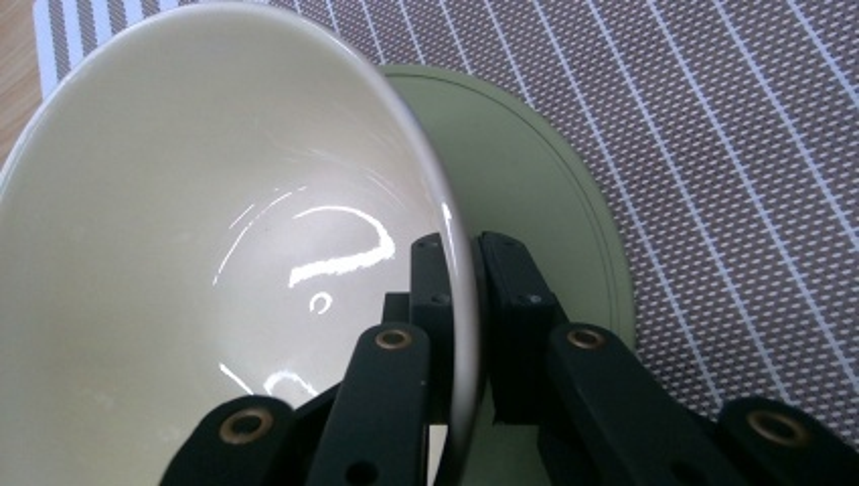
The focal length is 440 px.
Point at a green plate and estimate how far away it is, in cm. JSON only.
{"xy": [525, 191], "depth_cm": 12.3}
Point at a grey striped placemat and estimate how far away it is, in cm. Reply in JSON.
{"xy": [695, 92], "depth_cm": 11.3}
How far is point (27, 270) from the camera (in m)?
0.13
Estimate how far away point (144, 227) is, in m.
0.16
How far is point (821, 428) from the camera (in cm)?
5.5
